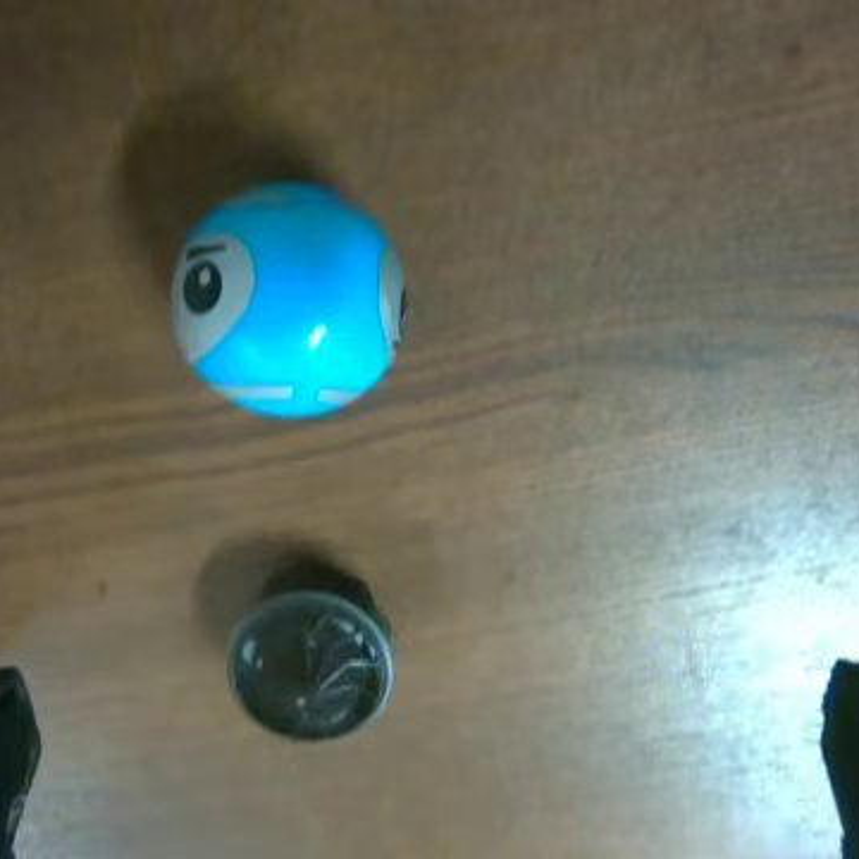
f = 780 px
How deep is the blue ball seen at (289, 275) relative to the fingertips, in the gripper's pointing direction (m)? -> 0.105 meters
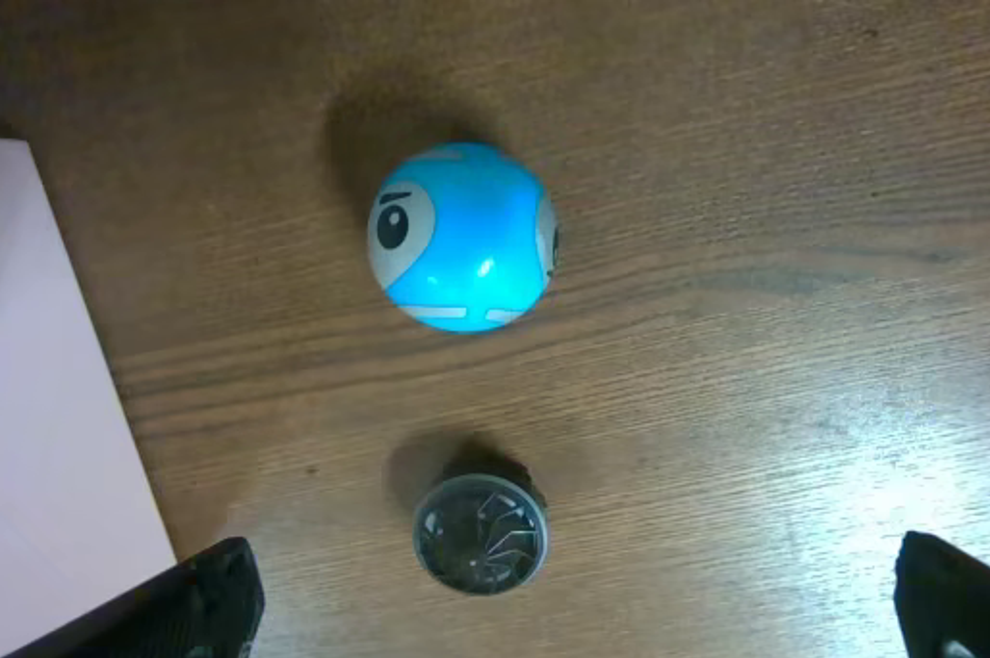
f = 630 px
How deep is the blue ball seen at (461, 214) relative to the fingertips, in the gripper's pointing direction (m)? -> 0.104 meters
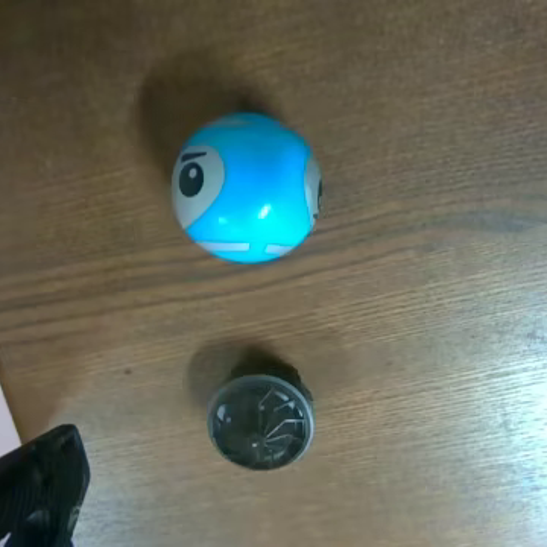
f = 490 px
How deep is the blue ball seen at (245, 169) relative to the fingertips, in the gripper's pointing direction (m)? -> 0.104 meters
